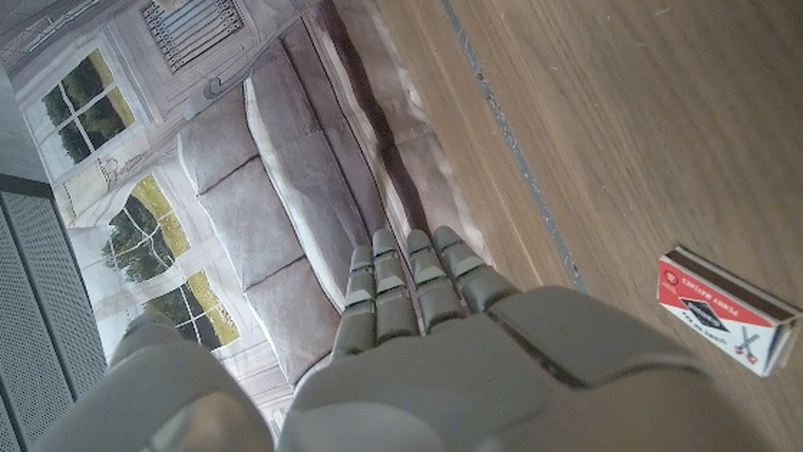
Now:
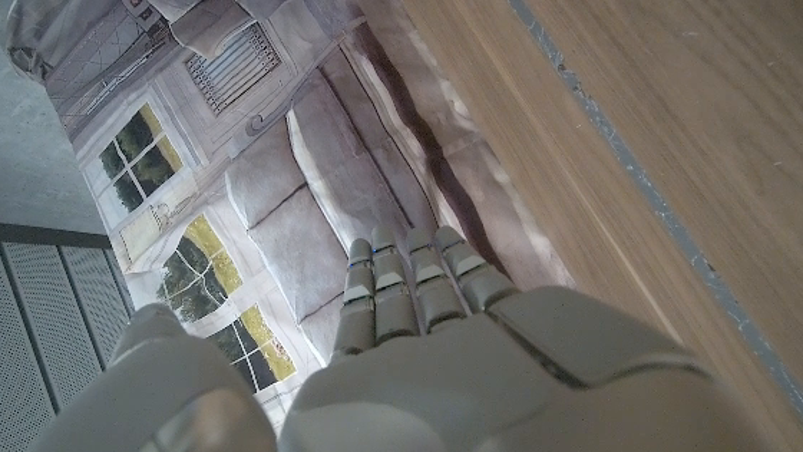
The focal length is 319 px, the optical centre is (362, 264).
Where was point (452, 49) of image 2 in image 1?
[407, 39]
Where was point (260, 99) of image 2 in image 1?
[220, 62]
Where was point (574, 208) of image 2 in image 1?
[495, 206]
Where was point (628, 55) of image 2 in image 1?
[520, 76]
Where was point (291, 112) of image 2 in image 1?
[249, 80]
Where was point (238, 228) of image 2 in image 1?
[188, 193]
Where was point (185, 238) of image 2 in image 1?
[133, 197]
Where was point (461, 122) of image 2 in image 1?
[414, 112]
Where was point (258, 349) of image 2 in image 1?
[204, 314]
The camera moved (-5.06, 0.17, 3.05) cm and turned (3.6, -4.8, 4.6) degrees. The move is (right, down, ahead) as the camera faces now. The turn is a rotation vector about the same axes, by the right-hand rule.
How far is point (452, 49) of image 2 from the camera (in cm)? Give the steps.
Same point in image 1: (407, 39)
Lens distortion: small, but non-square pixels can throw off triangulation
Estimated depth ≈ 50.4 cm
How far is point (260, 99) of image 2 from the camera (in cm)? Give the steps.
Same point in image 1: (220, 62)
Lens distortion: small, but non-square pixels can throw off triangulation
Estimated depth ≈ 69.9 cm
